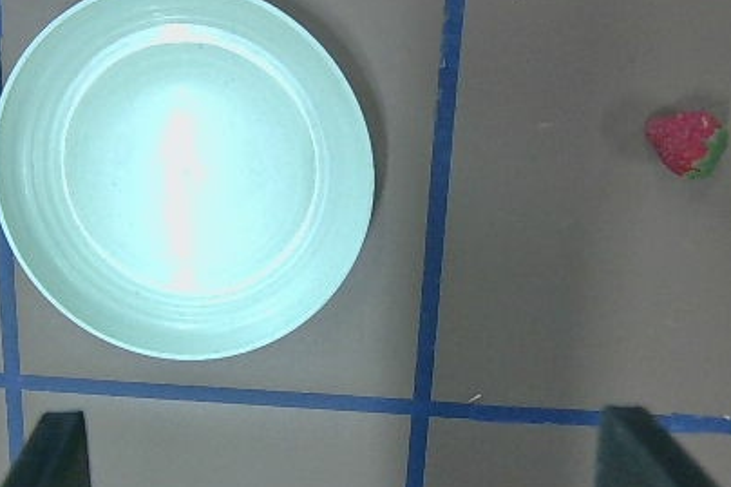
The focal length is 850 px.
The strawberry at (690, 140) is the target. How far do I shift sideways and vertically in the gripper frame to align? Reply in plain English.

Move the gripper 7.0 inches to the right and 1.0 inches up.

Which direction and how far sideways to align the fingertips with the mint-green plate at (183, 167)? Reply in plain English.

My estimate is 2.7 inches to the left.

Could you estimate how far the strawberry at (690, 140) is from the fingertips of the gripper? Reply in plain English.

Around 12.3 inches, I'd say.

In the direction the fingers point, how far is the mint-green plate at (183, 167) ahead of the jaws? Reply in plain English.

It's 11.6 inches.

